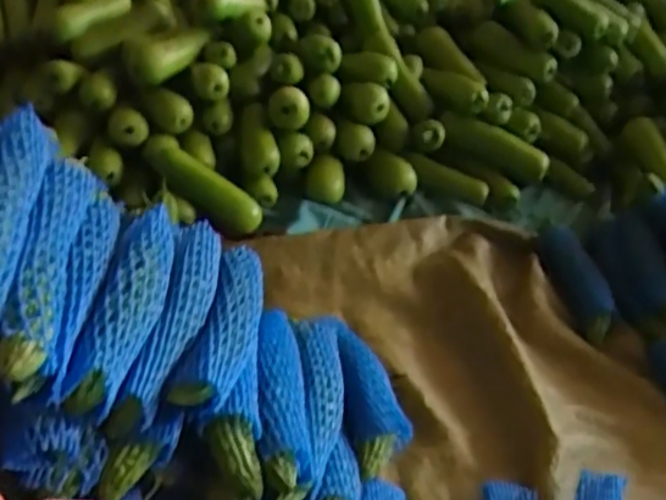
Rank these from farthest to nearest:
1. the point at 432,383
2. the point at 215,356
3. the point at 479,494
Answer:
the point at 432,383
the point at 479,494
the point at 215,356

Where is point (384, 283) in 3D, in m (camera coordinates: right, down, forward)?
(0.082, 0.053, 1.121)

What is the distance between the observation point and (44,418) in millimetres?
552

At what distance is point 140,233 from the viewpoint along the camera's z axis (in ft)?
2.19

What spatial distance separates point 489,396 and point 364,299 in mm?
270

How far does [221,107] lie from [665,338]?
2.575 ft

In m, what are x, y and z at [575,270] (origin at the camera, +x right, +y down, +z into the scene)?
(0.390, 0.032, 1.142)

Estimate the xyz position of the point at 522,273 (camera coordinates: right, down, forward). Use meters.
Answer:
(0.290, 0.036, 1.084)

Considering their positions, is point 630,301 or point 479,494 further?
point 630,301

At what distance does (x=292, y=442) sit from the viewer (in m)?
0.64

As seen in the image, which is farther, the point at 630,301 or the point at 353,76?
the point at 353,76

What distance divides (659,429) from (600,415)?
0.08m

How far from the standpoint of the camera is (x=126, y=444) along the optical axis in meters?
0.59

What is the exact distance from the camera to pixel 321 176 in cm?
122.2

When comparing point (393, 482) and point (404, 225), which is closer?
point (393, 482)

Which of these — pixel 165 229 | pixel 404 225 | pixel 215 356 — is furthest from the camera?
pixel 404 225

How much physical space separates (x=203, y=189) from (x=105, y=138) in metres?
0.20

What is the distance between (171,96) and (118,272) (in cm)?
64.1

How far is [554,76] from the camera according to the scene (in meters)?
1.46

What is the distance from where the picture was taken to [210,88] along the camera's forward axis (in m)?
1.23

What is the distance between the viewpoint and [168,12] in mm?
1350

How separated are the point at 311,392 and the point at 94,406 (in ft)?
0.77

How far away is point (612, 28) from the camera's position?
4.805 ft
